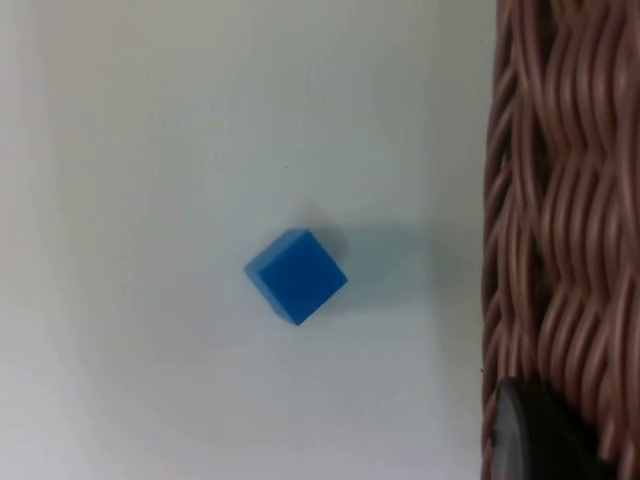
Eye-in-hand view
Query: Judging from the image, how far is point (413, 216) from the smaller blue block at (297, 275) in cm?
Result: 7.7 centimetres.
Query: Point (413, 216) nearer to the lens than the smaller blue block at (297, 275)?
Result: No.
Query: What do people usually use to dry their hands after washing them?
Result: A towel
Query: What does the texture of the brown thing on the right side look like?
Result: It is made of woven strands that curve over and under each other.
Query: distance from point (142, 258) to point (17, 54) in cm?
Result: 9.6 centimetres.
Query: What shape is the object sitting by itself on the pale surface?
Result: A cube
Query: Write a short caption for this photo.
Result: Blue cube beside brown wicker
